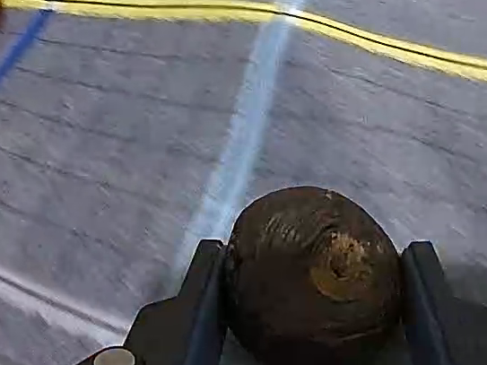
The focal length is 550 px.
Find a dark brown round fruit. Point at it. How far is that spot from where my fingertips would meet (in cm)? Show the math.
Where the fingertips would meet: pixel (317, 266), depth ≈ 12.9 cm
Dark brown round fruit: pixel (315, 277), depth ≈ 9.8 cm
Ahead = object depth − fingertip depth = 9.8 − 12.9 = -3.1 cm
Right of the fingertips ≈ -0.1 cm
Down from the fingertips ≈ -0.6 cm
Straight-line distance = √(ahead² + right² + down²) = √((-3.1)² + (-0.1)² + (-0.6)²) = 3.2 cm
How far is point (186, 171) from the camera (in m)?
0.151
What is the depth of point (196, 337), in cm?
8.4
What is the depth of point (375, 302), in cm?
9.9
